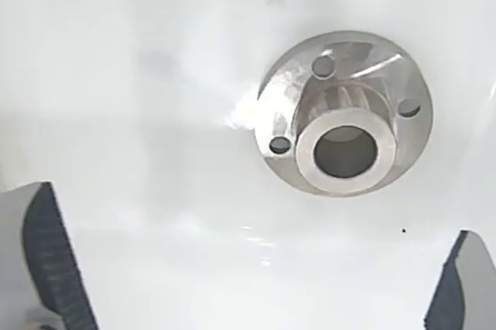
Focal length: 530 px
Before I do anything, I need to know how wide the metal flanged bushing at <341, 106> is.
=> 5.4 cm
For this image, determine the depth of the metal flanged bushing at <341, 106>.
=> 14.8 cm
